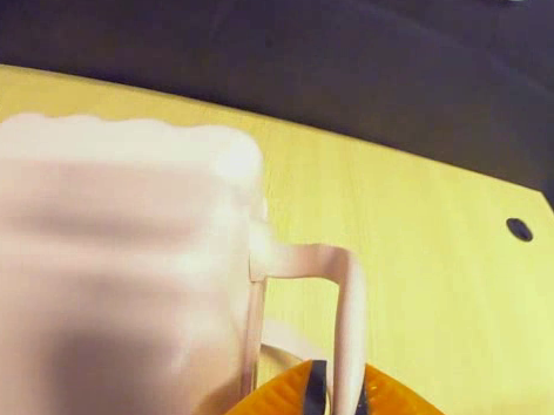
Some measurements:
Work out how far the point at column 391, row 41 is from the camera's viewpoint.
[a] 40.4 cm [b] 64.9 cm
a
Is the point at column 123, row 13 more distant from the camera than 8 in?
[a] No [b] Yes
b
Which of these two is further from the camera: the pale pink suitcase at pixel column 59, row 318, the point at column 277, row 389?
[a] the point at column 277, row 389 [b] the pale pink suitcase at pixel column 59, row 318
b
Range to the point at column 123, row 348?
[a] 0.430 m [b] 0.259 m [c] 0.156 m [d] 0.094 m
c
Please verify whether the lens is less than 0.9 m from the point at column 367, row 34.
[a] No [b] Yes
b
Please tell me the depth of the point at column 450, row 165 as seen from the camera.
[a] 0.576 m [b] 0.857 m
a
